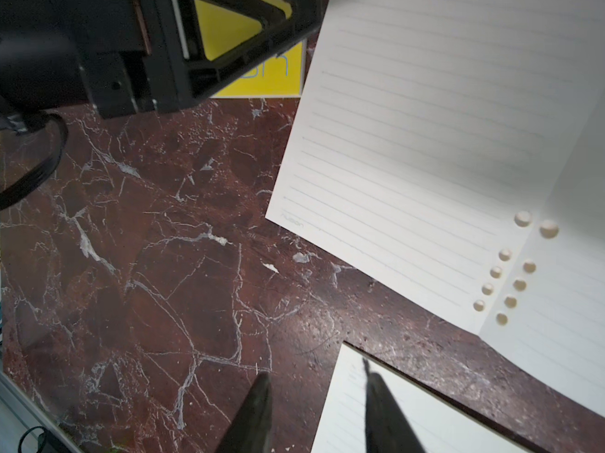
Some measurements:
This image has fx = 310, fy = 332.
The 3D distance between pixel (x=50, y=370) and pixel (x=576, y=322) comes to 22.0 in.
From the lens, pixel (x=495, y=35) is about 5.7 in away.
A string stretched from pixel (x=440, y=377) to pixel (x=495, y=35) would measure 6.9 in.
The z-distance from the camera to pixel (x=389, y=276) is 7.3 in.
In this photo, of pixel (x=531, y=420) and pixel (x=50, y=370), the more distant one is pixel (x=50, y=370).
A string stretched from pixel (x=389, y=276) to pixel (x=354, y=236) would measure 1.2 in.
